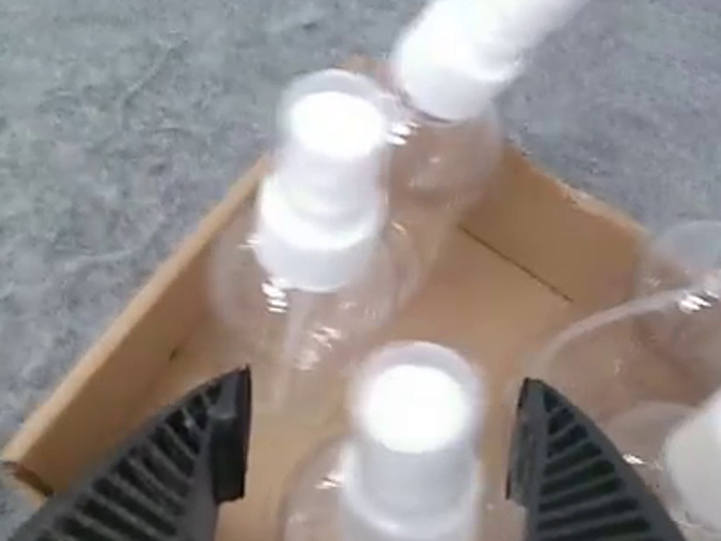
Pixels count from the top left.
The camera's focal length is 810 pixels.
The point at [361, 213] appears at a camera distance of 14.1 centimeters.
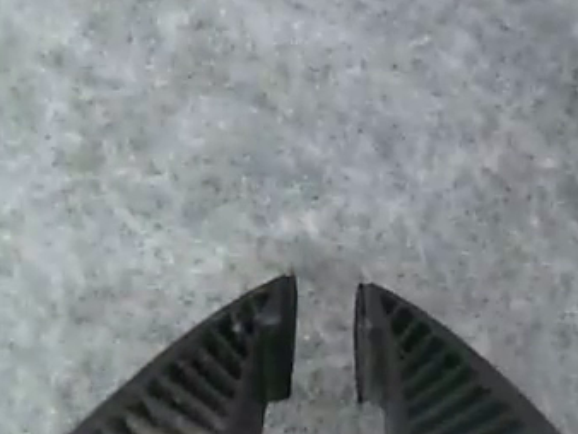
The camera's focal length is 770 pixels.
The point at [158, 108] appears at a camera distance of 13.2 centimeters.
